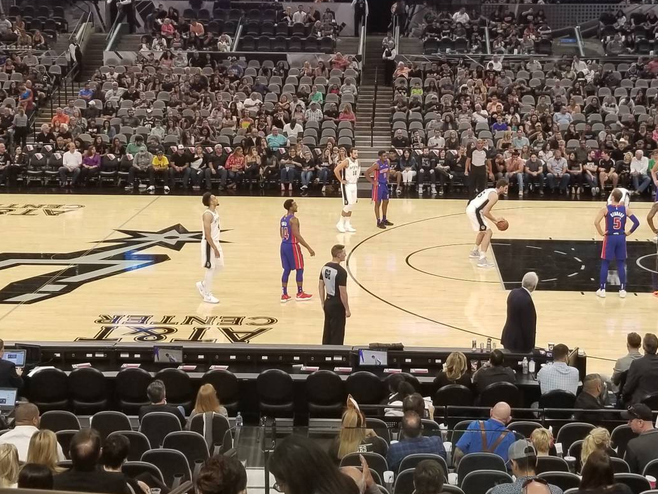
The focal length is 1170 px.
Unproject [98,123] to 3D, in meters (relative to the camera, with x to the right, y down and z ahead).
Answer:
(-5.45, -2.94, 28.15)

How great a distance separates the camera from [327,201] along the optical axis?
25376 mm

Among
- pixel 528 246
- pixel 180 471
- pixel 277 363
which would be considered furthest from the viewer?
pixel 528 246

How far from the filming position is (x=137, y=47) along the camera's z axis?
32886 millimetres

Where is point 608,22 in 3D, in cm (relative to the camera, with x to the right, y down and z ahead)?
(805, -647, 3298)

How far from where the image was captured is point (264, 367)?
12.0 meters

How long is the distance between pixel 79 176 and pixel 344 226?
8010mm

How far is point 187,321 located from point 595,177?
43.1ft

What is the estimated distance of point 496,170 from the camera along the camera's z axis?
2541cm

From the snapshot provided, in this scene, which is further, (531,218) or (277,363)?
(531,218)

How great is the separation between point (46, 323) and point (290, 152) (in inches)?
485

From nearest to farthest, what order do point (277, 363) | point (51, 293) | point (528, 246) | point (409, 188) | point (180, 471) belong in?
point (180, 471) → point (277, 363) → point (51, 293) → point (528, 246) → point (409, 188)

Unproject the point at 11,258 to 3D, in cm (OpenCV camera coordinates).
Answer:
(-506, 16, 1916)

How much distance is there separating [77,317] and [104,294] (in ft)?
4.42

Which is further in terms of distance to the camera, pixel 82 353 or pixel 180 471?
pixel 82 353

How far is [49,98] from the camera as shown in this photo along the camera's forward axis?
30.8 metres

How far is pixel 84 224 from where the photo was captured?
22.4m

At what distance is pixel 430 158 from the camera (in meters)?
26.2

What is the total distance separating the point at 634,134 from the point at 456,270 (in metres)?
10.2

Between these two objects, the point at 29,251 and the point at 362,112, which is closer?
the point at 29,251

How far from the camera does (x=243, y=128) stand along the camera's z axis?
2750 centimetres

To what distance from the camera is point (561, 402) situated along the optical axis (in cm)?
1050

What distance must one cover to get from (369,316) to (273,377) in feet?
15.3
